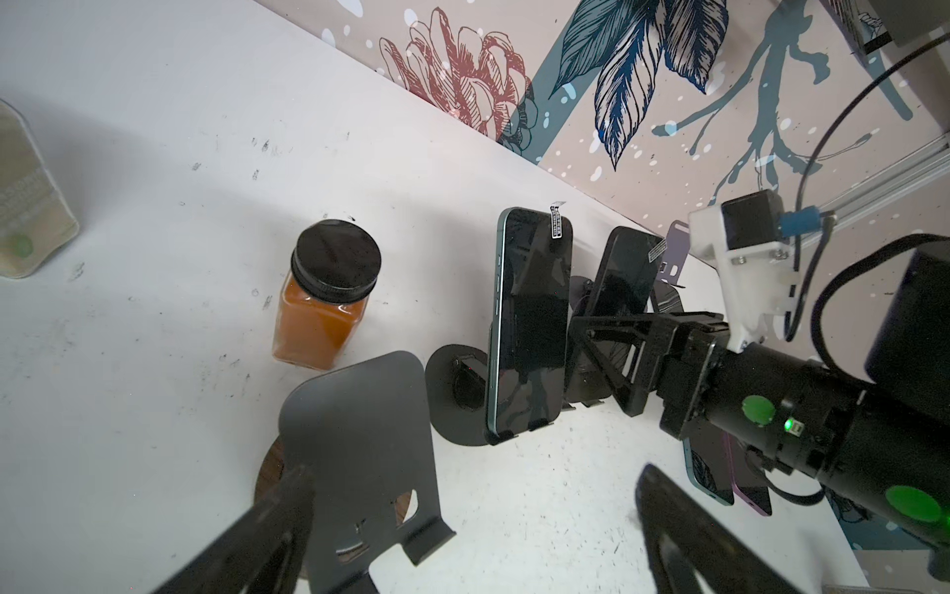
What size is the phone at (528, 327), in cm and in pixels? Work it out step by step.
Real size ~ 14.4 cm
Edges: (521, 431), (537, 212)
Apparent size = sqrt((537 - 521)**2 + (431 - 212)**2) = 220 px
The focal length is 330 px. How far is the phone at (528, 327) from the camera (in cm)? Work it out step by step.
Distance from the camera = focal length * real size / apparent size = 330 * 14.4 / 220 = 21.6 cm
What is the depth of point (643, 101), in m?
0.540
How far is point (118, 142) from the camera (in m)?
0.245
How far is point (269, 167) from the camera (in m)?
0.301
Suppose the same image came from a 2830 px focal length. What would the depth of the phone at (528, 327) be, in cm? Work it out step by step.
Distance from the camera = focal length * real size / apparent size = 2830 * 14.4 / 220 = 185.2 cm
